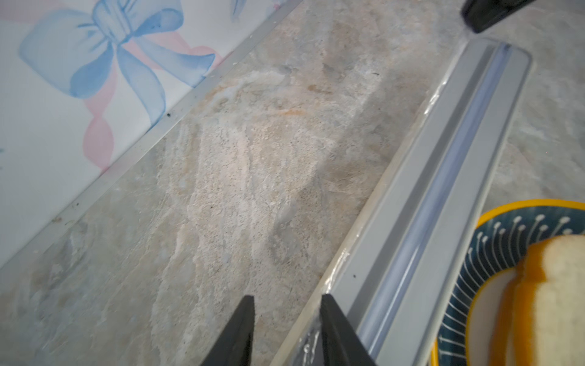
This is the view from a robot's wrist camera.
Along the viewing direction, how far away is the plastic wrap near [308, 344]? 102 millimeters.
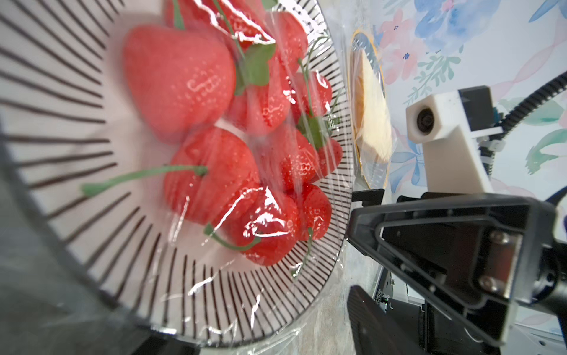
Along the viewing direction, how far away is the surface at [115, 328]? 80 millimeters.
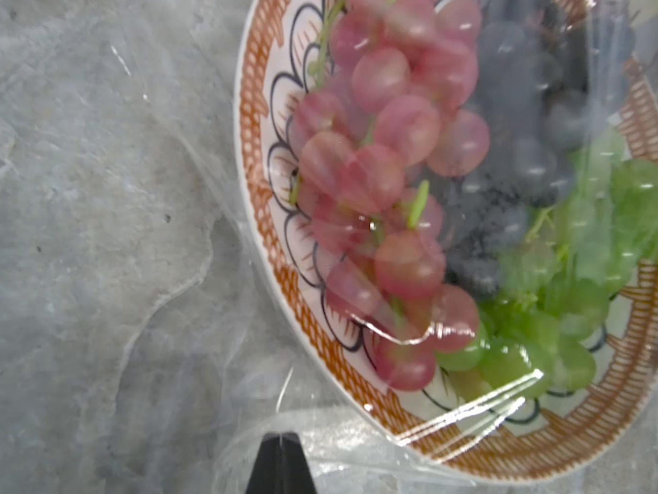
Along the viewing direction, how far away is the plastic wrap near [331, 443]? 123 millimeters.
